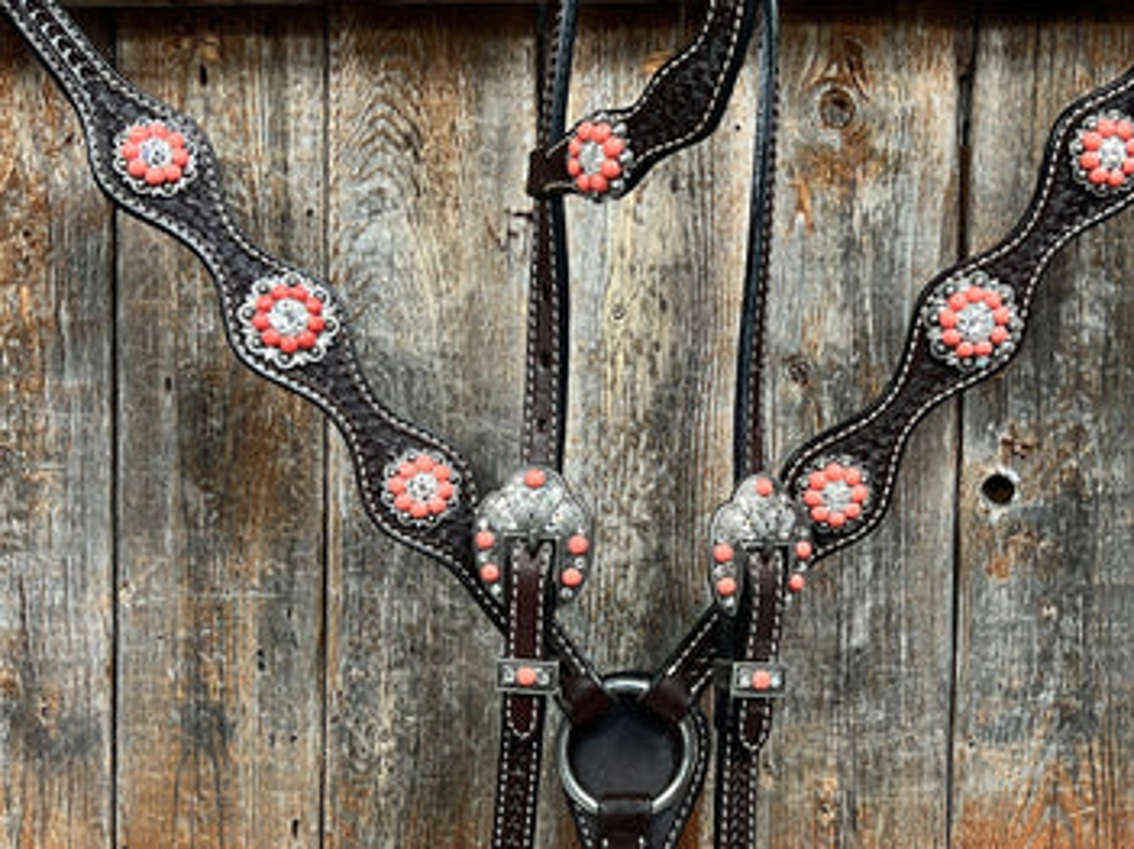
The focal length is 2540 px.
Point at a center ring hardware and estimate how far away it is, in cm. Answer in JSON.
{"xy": [628, 737], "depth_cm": 145.9}
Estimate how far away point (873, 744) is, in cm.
155.2
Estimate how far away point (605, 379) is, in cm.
153.8
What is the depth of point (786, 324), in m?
1.53
